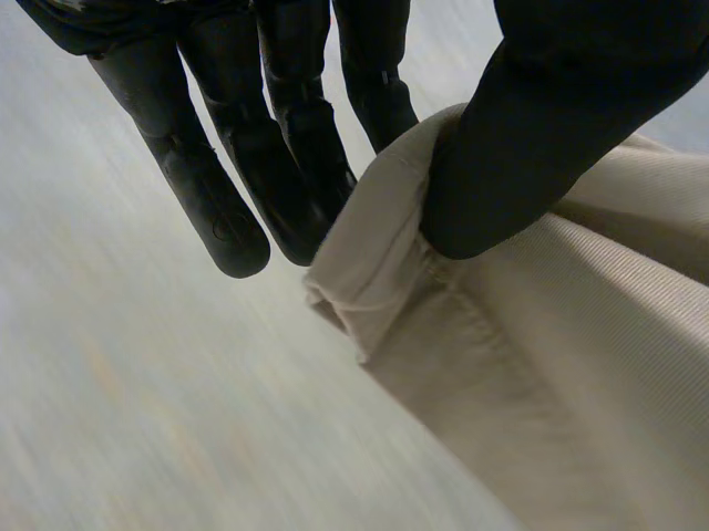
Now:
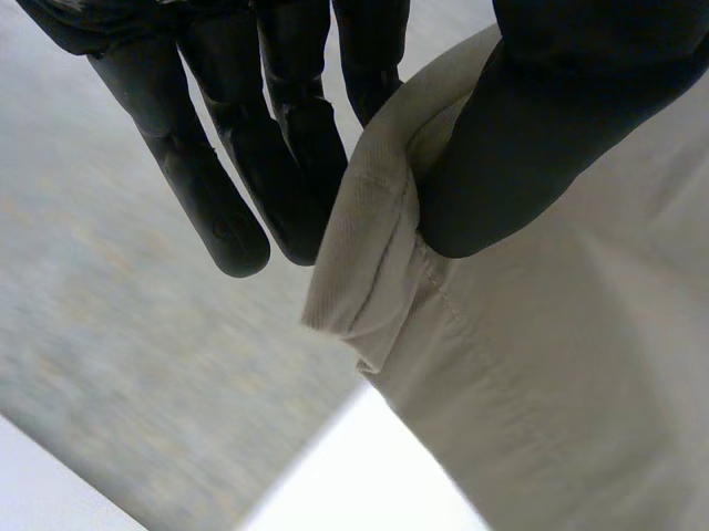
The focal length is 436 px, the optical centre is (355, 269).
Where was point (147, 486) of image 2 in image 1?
out of view
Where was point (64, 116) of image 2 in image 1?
[165, 246]
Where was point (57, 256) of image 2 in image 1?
[103, 401]
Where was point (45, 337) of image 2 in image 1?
[51, 508]
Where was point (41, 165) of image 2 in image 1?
[124, 293]
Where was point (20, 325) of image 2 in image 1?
[28, 484]
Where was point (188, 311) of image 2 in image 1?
[234, 507]
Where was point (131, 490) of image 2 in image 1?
out of view
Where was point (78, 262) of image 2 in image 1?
[123, 414]
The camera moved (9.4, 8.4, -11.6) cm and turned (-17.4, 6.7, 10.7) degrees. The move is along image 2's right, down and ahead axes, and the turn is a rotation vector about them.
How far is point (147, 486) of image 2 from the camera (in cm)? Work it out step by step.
Match in image 1: out of view, so can't triangulate
Depth by eye ≈ 66.7 cm
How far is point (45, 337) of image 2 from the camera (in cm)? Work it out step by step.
Match in image 1: (51, 508)
Lens distortion: small
With the camera's turn undone = (51, 508) rotated by (17.4, -6.7, -10.7) degrees = (53, 421)
Disparity in y = 421 - 337 = 84 px
Pixels from centre = 421 - 269 = 152 px
Depth = (focal length * move down - pixels from centre * move ahead) / disparity = (436 * 8.4 - 152 * (-11.6)) / 84 = (3662.4 - (-1763.2)) / 84 = 5425.6 / 84 = 64.6 cm
